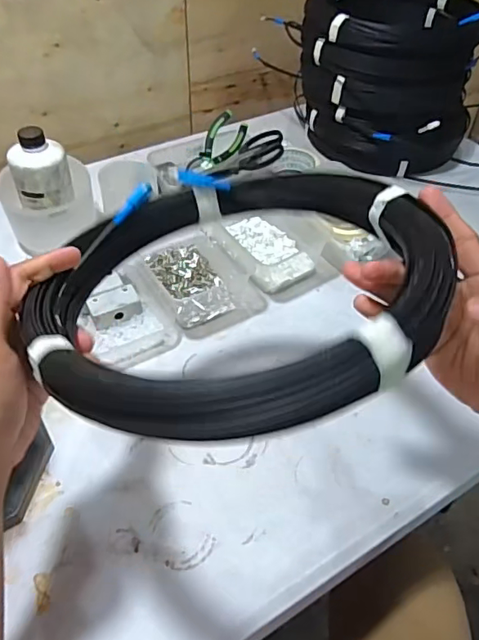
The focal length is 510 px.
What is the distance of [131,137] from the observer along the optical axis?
1044mm

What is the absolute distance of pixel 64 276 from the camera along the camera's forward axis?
367 mm

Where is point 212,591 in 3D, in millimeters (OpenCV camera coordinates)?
(-24, 235, 444)

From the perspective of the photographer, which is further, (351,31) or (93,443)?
(351,31)

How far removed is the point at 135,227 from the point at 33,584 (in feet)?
1.053

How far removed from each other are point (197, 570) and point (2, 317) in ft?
0.960

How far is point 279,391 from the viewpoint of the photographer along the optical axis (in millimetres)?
274

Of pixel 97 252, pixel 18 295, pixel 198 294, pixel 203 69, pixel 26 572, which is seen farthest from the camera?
pixel 203 69

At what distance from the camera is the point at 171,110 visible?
104.6 cm

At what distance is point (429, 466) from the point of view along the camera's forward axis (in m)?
0.522

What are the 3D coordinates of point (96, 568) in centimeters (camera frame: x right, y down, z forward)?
(-12.8, 22.3, 46.0)

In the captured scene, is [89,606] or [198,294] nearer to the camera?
[89,606]

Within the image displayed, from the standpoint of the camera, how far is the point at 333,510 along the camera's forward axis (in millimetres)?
496

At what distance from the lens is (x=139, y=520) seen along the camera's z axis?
1.604 ft

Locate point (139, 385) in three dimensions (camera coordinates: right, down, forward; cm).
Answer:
(-5.2, 3.4, 26.7)

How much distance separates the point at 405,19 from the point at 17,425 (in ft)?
3.114

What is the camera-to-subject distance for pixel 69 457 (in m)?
0.532

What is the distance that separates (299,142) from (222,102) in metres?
0.255

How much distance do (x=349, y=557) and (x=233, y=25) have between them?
3.129ft

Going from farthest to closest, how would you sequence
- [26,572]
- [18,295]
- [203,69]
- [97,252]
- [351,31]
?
[203,69] → [351,31] → [26,572] → [97,252] → [18,295]

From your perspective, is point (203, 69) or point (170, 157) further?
point (203, 69)

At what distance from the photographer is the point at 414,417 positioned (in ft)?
1.838

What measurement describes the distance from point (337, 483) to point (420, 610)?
197mm
